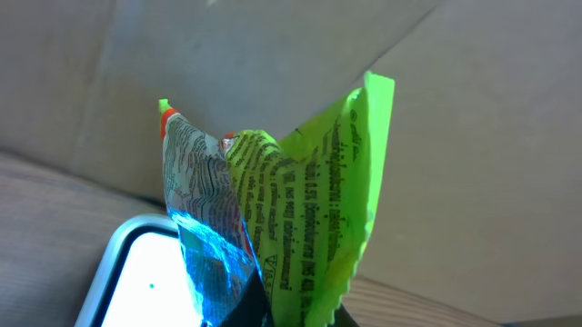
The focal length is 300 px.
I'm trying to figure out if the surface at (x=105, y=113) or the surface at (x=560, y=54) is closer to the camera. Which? The surface at (x=560, y=54).
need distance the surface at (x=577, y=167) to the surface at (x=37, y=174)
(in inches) 18.6 inches.
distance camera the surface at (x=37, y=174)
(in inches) 10.2 inches.
